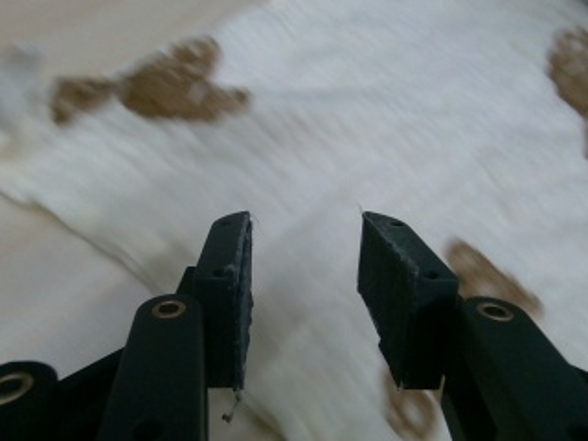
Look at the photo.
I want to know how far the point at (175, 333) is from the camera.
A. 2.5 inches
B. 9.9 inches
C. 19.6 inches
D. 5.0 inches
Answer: A. 2.5 inches
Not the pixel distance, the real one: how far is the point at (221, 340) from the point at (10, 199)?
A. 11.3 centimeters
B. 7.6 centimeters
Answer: A. 11.3 centimeters
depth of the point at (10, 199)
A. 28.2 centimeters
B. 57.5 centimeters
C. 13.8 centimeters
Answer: C. 13.8 centimeters
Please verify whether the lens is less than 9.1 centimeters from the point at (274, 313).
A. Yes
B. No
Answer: B. No
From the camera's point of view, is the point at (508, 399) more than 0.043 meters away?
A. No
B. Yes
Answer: B. Yes
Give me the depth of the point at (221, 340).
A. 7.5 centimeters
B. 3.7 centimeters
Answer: A. 7.5 centimeters
